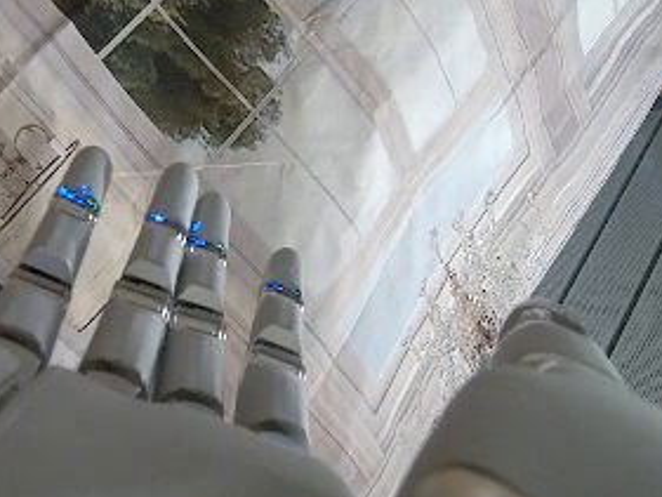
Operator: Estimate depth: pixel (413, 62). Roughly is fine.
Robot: 59 centimeters.
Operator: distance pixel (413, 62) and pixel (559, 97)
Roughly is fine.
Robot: 30 centimeters.
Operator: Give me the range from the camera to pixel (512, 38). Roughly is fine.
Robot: 71 centimeters.
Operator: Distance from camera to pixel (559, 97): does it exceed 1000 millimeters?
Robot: No.
